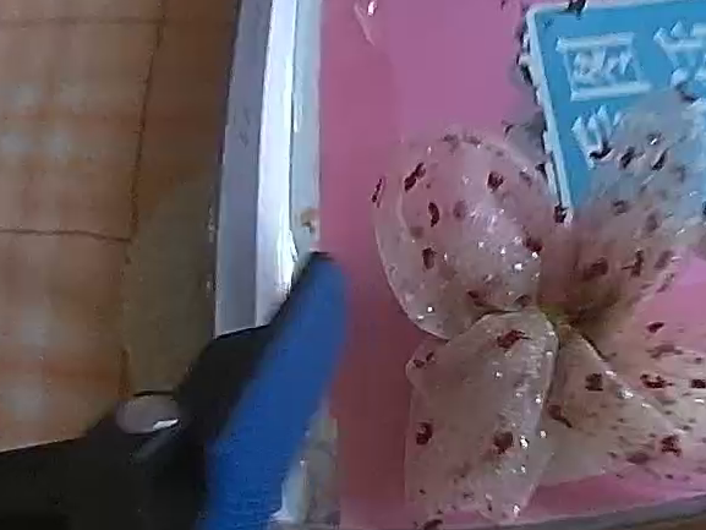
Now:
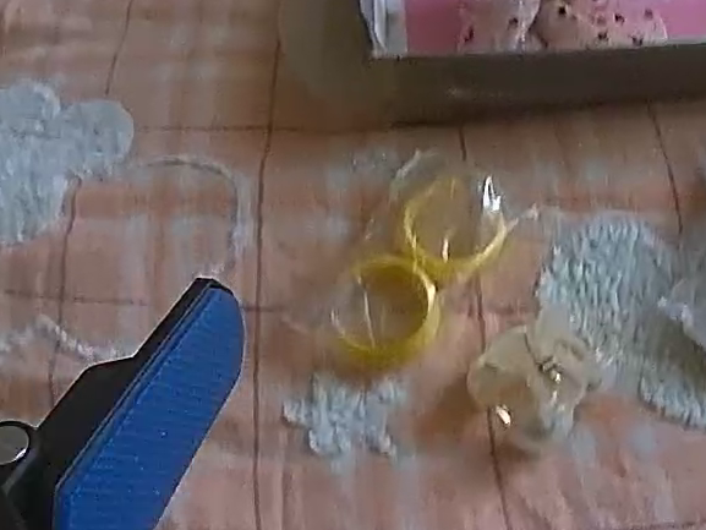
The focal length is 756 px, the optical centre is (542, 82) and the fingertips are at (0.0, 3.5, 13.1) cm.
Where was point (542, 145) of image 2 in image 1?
out of view
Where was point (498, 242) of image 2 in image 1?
out of view
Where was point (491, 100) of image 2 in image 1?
out of view
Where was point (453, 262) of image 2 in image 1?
out of view
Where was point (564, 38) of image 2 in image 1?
[598, 429]
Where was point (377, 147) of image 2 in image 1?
out of view
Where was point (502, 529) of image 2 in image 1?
out of view
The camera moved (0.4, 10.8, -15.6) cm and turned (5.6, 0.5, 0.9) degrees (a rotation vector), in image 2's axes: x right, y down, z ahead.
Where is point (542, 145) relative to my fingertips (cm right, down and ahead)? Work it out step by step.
In image 1: out of view, so can't triangulate
Depth by eye ≈ 28.9 cm
Right of the camera = (x - centre x) · depth / focal length = (542 - 542) · 28.9 / 756 = 0.0 cm
Down from the camera = (y - centre y) · depth / focal length = (145 - 82) · 28.9 / 756 = 2.4 cm
From the fingertips = (right, down, depth) - fingertips = (0.0, 2.4, 28.9) - (0.0, 3.5, 13.1) = (0.0, -1.1, 15.8) cm
Is that point where the fingertips would close? no
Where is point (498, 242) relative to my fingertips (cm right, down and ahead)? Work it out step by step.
In image 1: out of view, so can't triangulate
Depth by eye ≈ 25.6 cm
Right of the camera = (x - centre x) · depth / focal length = (498 - 542) · 25.6 / 756 = -1.5 cm
Down from the camera = (y - centre y) · depth / focal length = (242 - 82) · 25.6 / 756 = 5.4 cm
From the fingertips = (right, down, depth) - fingertips = (-1.5, 5.4, 25.6) - (0.0, 3.5, 13.1) = (-1.5, 1.9, 12.5) cm
Is that point where the fingertips would close? no
